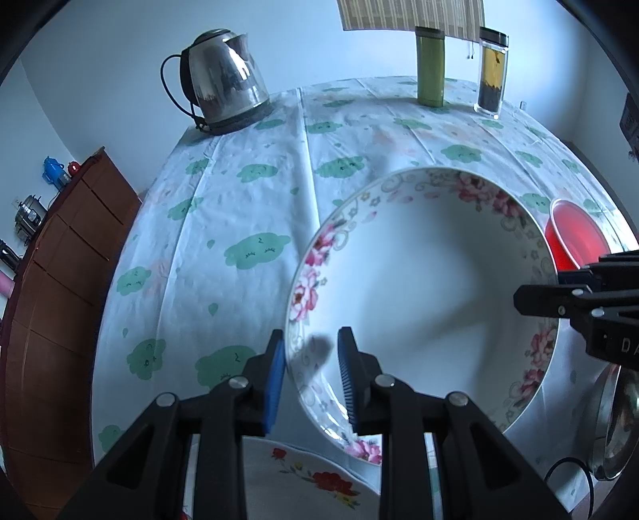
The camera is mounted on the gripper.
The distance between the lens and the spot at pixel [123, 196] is 66.4 in.
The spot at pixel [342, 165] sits 11.6 in from the camera.
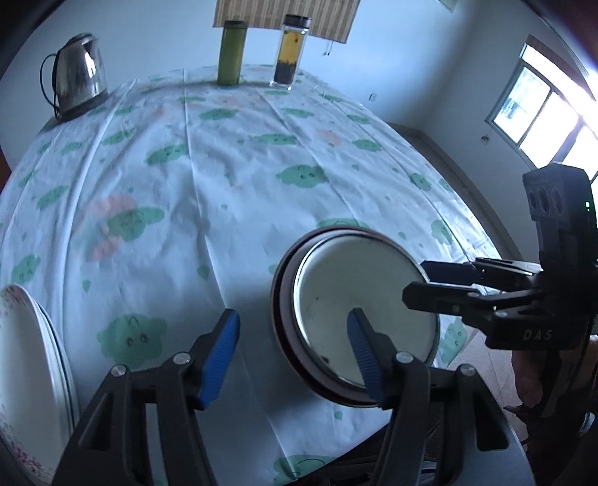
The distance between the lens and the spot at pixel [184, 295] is 6.7 in.
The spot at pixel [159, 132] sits 11.1 in from the camera.
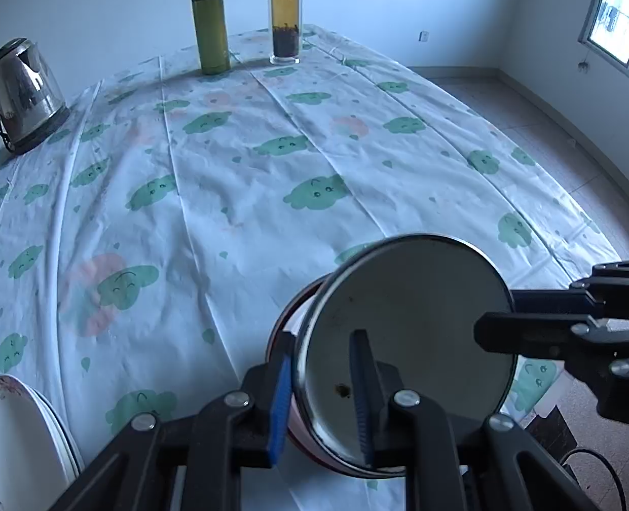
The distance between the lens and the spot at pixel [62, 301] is 9.3 in.
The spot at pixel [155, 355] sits 8.4 in from the camera.
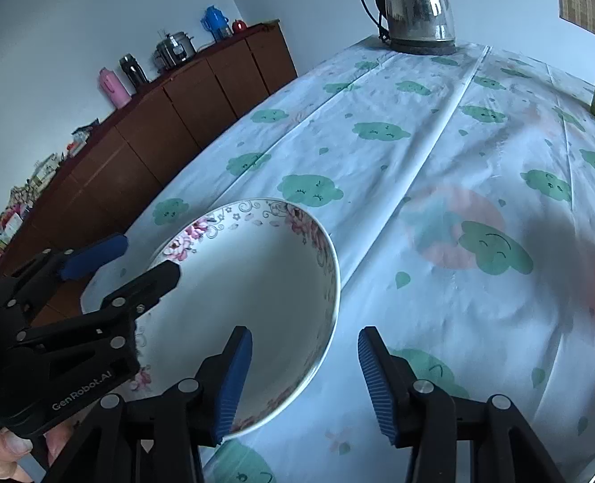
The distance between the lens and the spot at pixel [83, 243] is 54.7 in.
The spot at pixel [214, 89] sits 68.5 in from the camera.
